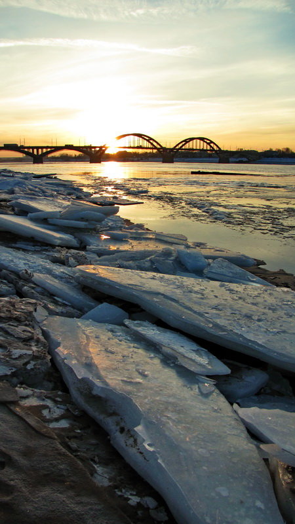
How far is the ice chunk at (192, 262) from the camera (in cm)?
372.7
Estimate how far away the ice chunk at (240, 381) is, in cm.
182.8
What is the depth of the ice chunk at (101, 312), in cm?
240.0
